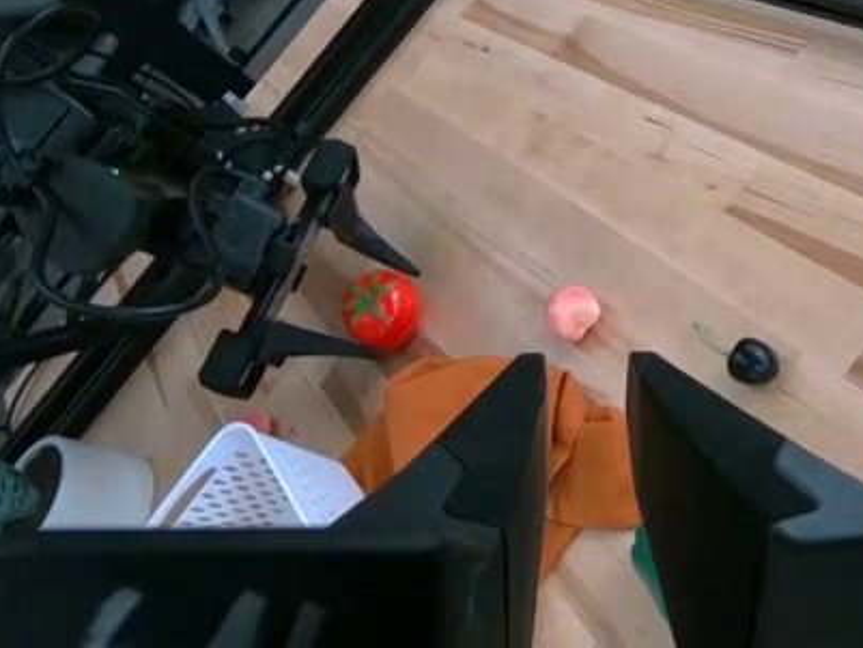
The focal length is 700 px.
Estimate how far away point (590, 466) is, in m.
0.376
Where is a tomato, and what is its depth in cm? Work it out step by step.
Pixel: (382, 306)
Opposite edges: (343, 311), (420, 311)
Size in the image = 420 - 343 = 77 px
Actual size ≈ 5.3 cm
Depth = focal length × actual size / size in the image = 700 × 5.3 / 77 = 48.2 cm
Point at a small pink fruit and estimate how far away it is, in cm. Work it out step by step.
Pixel: (573, 306)
Opposite edges: (552, 330), (590, 292)
Size in the image = √((590 - 552)² + (330 - 292)²) = 54 px
Actual size ≈ 3.2 cm
Depth = focal length × actual size / size in the image = 700 × 3.2 / 54 = 41.5 cm
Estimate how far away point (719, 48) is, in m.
0.472
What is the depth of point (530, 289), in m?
0.465
